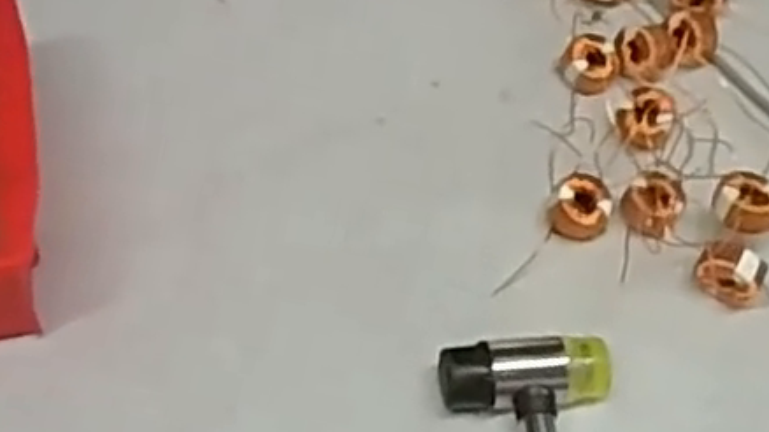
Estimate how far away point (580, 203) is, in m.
0.436
